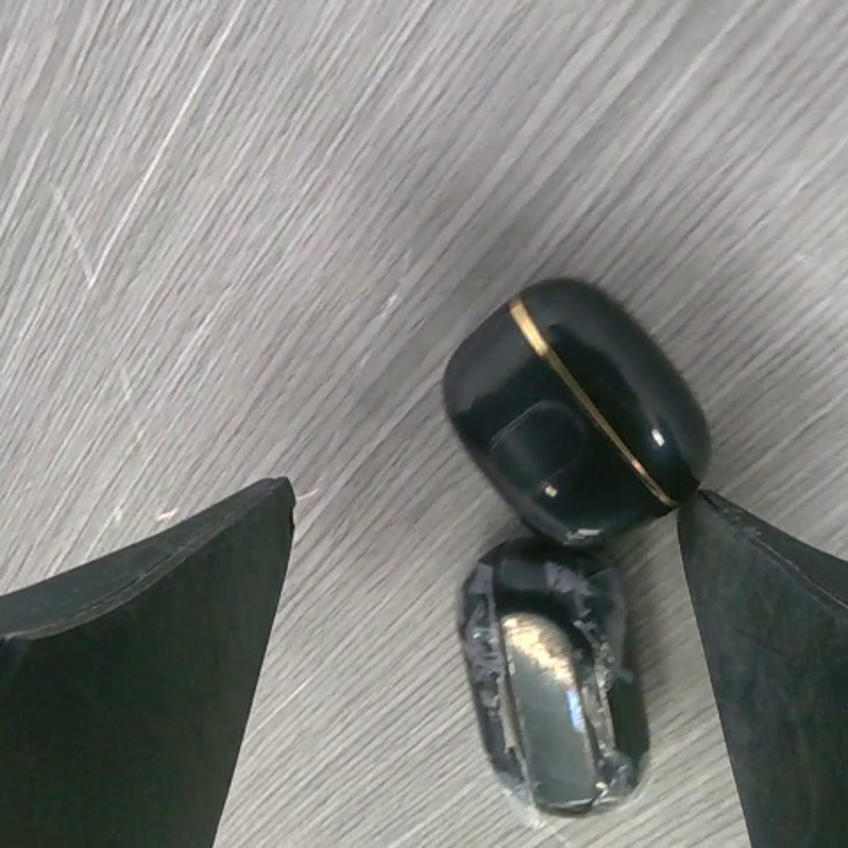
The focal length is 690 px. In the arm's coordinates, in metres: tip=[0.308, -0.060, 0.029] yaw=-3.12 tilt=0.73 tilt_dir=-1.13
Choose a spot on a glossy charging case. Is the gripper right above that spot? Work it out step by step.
Glossy charging case: at (569, 407)
Going straight down, the gripper lands at: (506, 486)
Error right in the picture ≈ 0.021 m
Error up in the picture ≈ 0.025 m
Picture right, in the arm's axes = (cos(yaw), sin(yaw)) = (cos(-3.12), sin(-3.12)) = (-1.000, -0.022)
Picture up, in the arm's axes = (-sin(yaw), cos(yaw)) = (0.022, -1.000)
Move = error right × picture right + error up × picture up = 0.021 × (-1.000, -0.022) + 0.025 × (0.022, -1.000) = (-0.020, -0.025) m
Target = tip + move = (0.308, -0.060) + (-0.020, -0.025) = (0.288, -0.085) m
Distance to move = √((-0.020)² + (-0.025)²) = 0.032 m
Lined up (within 0.02 m)? 0.032 ≥ 0.02, so no
